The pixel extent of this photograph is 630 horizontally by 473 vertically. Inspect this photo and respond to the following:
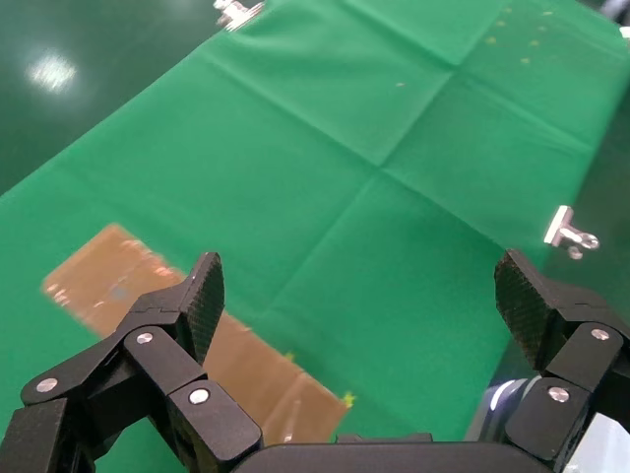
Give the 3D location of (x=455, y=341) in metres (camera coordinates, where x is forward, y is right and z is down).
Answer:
(0.508, 0.170, 0.126)

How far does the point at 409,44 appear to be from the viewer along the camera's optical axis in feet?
2.332

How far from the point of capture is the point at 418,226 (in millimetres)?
565

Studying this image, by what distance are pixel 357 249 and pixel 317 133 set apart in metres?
0.179

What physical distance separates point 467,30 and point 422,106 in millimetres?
219

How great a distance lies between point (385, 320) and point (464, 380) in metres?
0.114

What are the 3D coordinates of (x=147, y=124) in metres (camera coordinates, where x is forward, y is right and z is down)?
(0.558, -0.214, -0.143)

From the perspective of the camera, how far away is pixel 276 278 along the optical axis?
503 mm

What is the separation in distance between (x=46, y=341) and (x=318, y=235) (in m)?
0.310

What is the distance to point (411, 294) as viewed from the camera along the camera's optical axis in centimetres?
52.4

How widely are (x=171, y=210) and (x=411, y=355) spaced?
1.082 feet

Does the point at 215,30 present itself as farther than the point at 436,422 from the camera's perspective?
Yes

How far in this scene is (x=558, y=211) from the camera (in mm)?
615

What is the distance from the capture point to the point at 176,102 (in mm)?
579

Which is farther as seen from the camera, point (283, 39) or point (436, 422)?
point (283, 39)

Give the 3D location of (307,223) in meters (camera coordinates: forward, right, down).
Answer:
(0.540, -0.008, -0.017)

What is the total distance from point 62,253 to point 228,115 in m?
0.265

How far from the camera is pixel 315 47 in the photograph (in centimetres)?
66.9

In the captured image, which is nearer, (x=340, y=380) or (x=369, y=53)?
(x=340, y=380)

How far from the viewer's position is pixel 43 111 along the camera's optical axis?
0.537 m

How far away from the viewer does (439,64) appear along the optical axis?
70.5 centimetres
